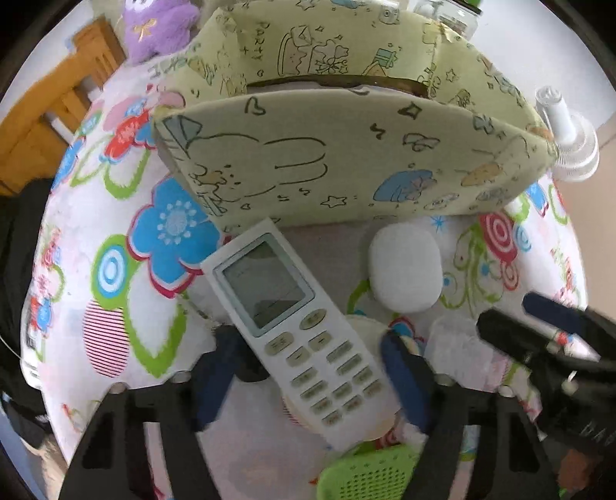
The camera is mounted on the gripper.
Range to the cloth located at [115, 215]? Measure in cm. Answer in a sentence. The cloth located at [115, 215] appears at a camera distance of 14.0 cm.
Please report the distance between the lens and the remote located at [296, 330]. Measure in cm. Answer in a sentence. Measured from the camera, the remote located at [296, 330] is 10.4 cm away.
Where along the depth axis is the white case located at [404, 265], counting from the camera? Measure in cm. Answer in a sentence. The distance between the lens and the white case located at [404, 265] is 12.8 cm.
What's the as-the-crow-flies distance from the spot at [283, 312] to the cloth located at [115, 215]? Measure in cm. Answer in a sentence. The spot at [283, 312] and the cloth located at [115, 215] sit about 16.2 cm from each other.
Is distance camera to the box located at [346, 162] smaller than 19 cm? yes
